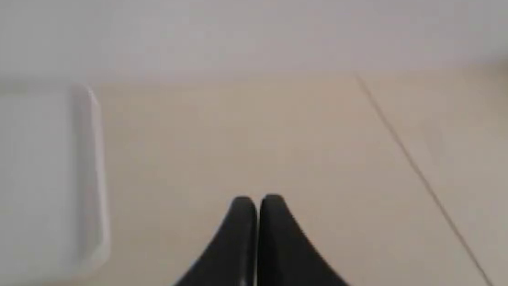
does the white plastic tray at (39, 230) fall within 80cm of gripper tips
yep
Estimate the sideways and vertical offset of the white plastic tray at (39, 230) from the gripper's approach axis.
left: 19.8cm, then down: 17.8cm
